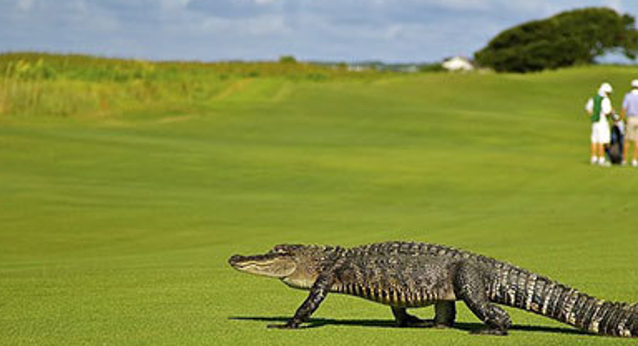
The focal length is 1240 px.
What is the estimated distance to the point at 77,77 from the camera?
6518 cm

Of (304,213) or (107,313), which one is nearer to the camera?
(107,313)

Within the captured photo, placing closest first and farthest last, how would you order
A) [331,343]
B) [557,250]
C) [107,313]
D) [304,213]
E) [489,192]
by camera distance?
[331,343]
[107,313]
[557,250]
[304,213]
[489,192]

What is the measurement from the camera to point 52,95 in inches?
1878

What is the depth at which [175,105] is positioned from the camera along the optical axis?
5283cm

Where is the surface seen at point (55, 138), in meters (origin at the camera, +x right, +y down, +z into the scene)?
(-7.12, -0.91, 34.35)

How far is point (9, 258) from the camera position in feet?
53.2

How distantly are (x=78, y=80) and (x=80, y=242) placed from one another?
42918mm

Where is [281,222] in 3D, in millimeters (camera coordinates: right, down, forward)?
(-605, 799, 20290)

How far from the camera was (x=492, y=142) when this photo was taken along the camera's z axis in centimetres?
4254

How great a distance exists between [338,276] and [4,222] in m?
11.3

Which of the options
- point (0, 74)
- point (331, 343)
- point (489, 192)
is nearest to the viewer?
point (331, 343)

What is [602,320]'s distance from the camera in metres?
9.10

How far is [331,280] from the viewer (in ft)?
31.5

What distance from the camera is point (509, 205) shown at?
2363 cm

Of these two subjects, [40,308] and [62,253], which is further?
[62,253]

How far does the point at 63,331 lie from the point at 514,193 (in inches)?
695

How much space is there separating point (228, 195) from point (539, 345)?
56.1ft

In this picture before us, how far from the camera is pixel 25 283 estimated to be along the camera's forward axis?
12.9m

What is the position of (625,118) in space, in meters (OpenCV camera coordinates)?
(8.25, -1.46, 33.09)

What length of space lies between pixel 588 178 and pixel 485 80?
40541 millimetres

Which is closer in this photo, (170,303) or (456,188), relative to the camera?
(170,303)

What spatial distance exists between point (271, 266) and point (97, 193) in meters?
15.1
